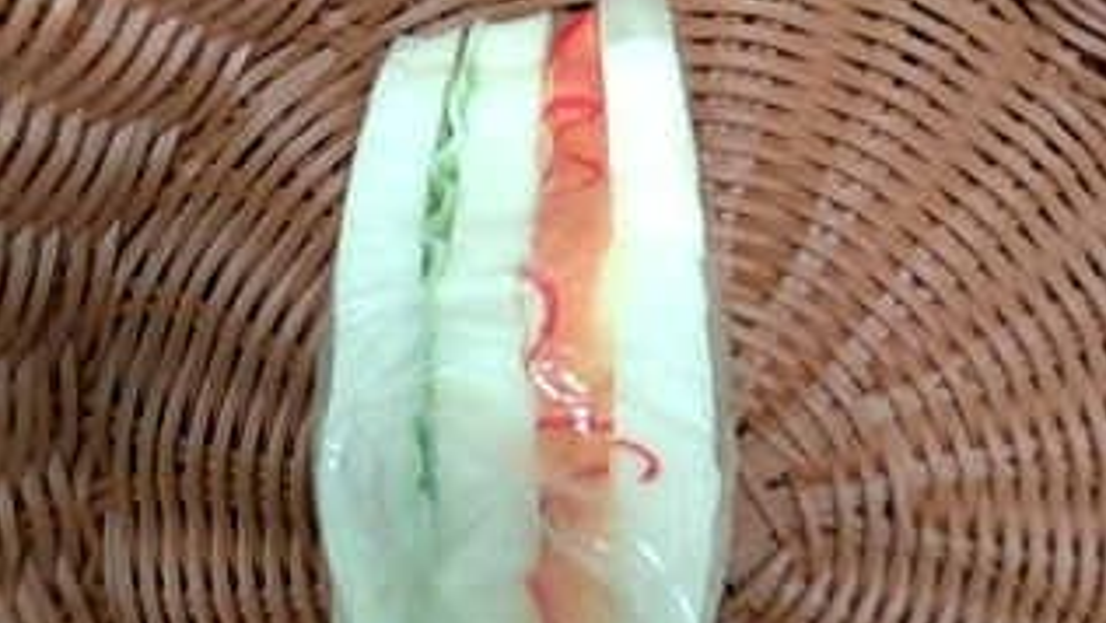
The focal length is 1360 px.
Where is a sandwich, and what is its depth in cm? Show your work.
Location: (526, 516)
Edge pixels: (327, 565), (722, 565)
Apparent size = 722 − 327 = 395 px
Actual size ≈ 4.6 cm
Distance from the camera = focal length × actual size / apparent size = 1360 × 4.6 / 395 = 15.8 cm
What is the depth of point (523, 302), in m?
0.17
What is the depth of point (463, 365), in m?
0.16
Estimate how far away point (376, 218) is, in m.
0.18
